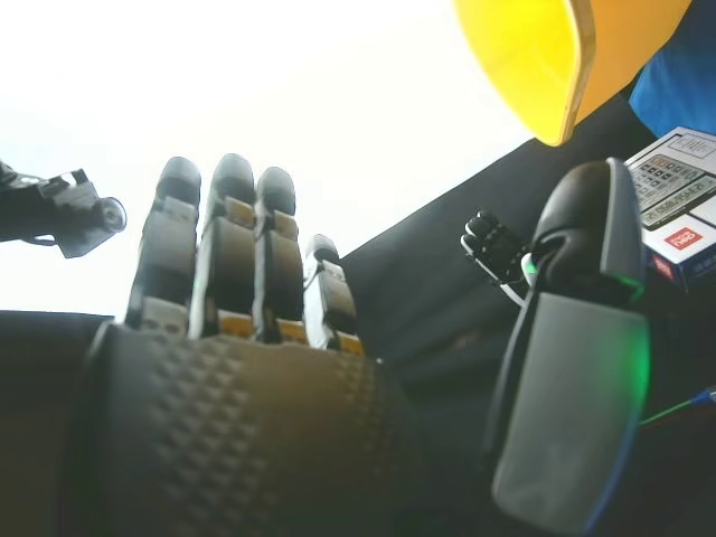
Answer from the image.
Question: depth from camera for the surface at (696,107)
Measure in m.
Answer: 0.430 m.

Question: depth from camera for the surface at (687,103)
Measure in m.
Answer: 0.438 m.

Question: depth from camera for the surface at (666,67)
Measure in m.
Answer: 0.433 m.

